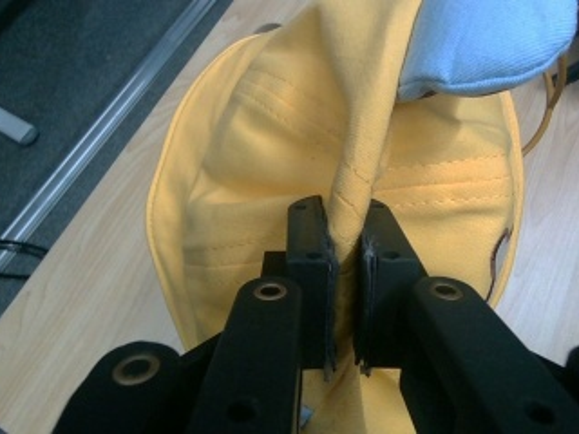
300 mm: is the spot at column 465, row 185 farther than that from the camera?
no
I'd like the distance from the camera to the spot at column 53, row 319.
431 mm
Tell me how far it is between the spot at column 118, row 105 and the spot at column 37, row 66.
399 mm
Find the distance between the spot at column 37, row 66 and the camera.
1413 mm
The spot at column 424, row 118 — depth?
126 mm
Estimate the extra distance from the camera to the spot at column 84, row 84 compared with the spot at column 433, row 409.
1289 mm
